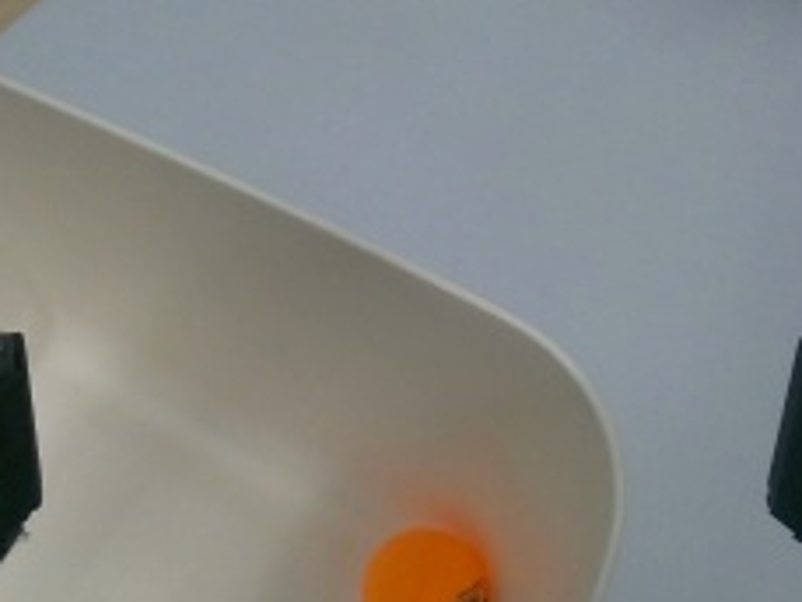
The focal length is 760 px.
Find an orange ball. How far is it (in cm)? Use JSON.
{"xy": [425, 582], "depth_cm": 25.1}
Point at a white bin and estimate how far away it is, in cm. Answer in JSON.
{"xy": [295, 407], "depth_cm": 25.8}
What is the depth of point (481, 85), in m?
0.396
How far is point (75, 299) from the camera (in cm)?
30.1
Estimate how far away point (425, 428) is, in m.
0.210
